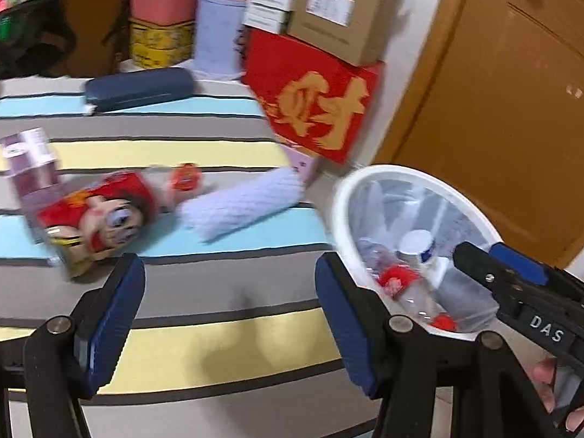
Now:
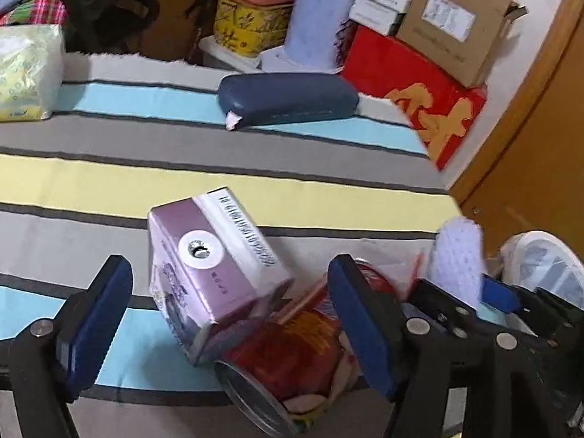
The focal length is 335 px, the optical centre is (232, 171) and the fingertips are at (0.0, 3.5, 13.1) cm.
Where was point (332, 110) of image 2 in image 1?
[171, 93]
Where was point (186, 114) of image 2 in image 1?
[61, 110]
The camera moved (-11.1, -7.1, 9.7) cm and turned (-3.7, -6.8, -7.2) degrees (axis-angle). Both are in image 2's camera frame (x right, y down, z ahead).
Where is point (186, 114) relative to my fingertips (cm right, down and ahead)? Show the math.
In image 1: (61, 110)
Lens distortion: too large to triangulate
Depth ≈ 27.8 cm
Right of the camera = (x - centre x) × depth / focal length = (186 - 232) × 27.8 / 335 = -3.8 cm
Down from the camera = (y - centre y) × depth / focal length = (114 - 171) × 27.8 / 335 = -4.7 cm
Offset = (right, down, depth) - fingertips = (-3.8, -4.7, 27.8) - (0.0, 3.5, 13.1) = (-3.8, -8.2, 14.7) cm
If I closed now, would that point be between the fingertips? no
